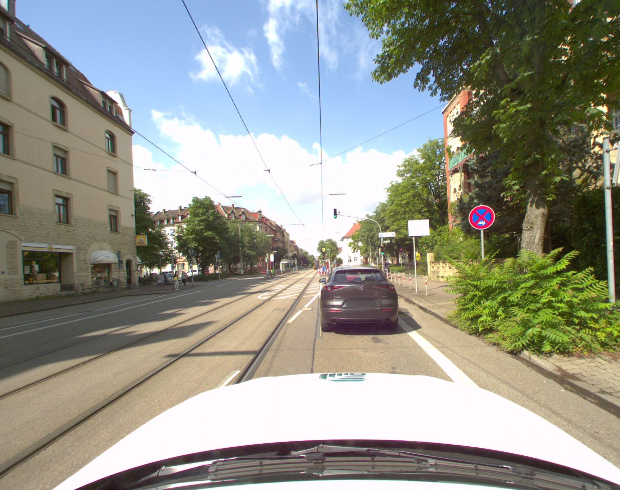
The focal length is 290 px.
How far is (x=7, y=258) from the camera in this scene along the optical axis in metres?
18.8

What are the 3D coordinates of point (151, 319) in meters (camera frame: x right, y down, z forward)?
(-5.15, 2.45, 10.05)

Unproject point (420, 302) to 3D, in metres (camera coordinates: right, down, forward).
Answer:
(4.46, 2.27, 11.10)

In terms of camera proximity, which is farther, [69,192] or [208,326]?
[69,192]

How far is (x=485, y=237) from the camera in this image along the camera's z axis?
41.8ft

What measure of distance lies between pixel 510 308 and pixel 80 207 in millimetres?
28861

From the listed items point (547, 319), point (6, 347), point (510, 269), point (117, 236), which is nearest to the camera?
point (547, 319)

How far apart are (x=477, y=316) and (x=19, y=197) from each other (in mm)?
25808

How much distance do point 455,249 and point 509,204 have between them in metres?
11.6

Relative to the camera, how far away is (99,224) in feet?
85.5

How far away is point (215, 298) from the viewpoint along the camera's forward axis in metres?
16.3

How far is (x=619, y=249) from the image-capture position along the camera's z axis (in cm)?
637

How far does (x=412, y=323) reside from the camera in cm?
735

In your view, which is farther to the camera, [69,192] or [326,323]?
[69,192]

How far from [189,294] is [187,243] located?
29.5 m

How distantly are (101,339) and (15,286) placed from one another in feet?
55.7

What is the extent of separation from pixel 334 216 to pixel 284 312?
17.2 metres

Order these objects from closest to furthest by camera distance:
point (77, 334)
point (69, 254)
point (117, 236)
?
point (77, 334) < point (69, 254) < point (117, 236)

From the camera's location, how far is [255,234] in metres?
76.6

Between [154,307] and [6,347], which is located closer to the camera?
[6,347]

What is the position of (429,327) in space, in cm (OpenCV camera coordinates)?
(298, 199, 678)

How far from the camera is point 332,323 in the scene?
19.9ft

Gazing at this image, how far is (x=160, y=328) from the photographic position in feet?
26.5
